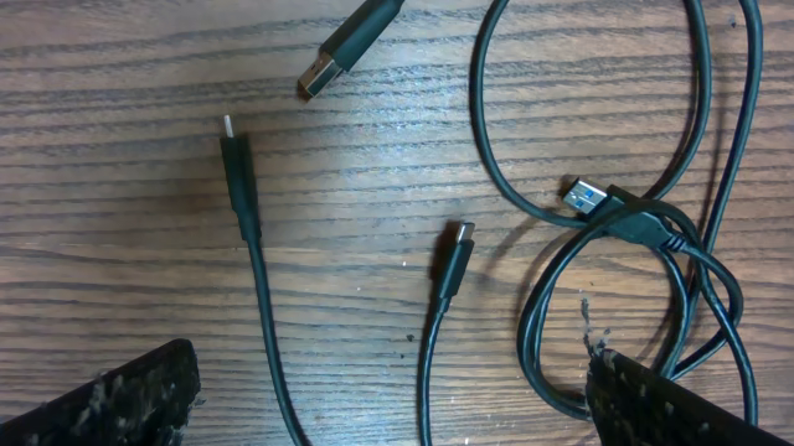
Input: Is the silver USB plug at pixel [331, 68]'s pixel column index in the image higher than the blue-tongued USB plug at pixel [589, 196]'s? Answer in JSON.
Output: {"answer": "no"}
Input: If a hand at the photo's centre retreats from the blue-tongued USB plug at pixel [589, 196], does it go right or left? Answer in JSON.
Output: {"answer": "left"}
